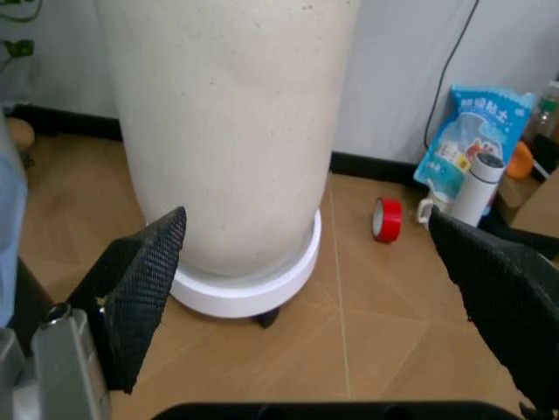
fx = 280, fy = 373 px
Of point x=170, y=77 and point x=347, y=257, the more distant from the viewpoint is point x=347, y=257.
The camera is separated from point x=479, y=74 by 82.4 centimetres.
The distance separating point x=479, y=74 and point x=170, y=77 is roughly 89.5 centimetres.
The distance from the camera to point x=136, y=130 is 41.1 centimetres.
